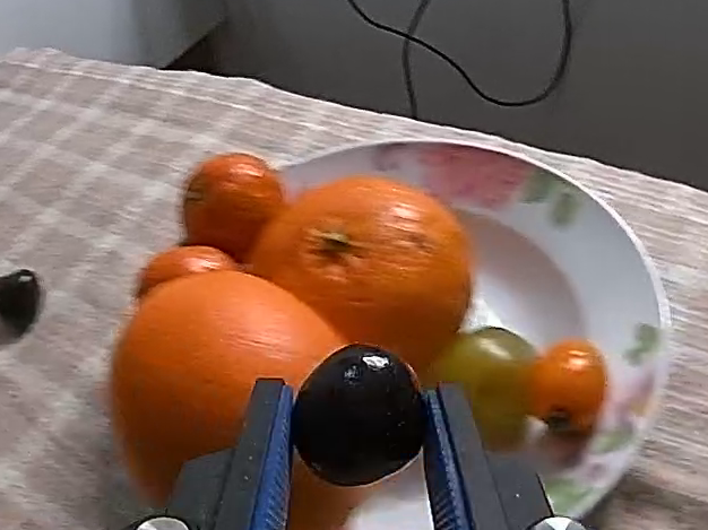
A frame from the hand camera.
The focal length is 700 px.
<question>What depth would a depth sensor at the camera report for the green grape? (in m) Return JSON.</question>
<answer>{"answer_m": 0.203}</answer>
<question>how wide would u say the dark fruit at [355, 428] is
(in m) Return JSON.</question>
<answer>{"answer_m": 0.025}</answer>
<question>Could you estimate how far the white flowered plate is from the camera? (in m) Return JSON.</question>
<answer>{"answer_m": 0.241}</answer>
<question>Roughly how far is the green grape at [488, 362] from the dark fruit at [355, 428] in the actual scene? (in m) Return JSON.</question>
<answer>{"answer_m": 0.097}</answer>
